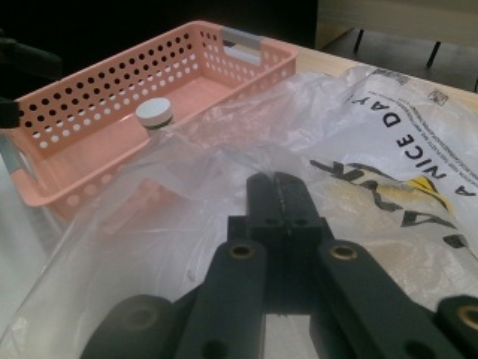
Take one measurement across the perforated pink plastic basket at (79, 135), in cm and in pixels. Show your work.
Physical span ≈ 29.3 cm
Opposite edges: (12, 177), (241, 32)
Apparent span = √((241 - 12)² + (177 - 32)²) = 271 px
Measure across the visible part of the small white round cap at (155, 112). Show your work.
Physical span ≈ 3.7 cm
Opposite edges: (140, 120), (171, 105)
Apparent span = √((171 - 140)² + (120 - 105)²) = 34 px
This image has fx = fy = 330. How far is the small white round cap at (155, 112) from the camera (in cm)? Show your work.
Depth = focal length × physical span / apparent span = 330 × 3.7 / 34 = 35.9 cm
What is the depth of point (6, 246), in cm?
33.4
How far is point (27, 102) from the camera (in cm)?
37.8
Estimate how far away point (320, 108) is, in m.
0.306
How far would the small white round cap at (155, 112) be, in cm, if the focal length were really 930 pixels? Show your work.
Depth = focal length × physical span / apparent span = 930 × 3.7 / 34 = 101.2 cm
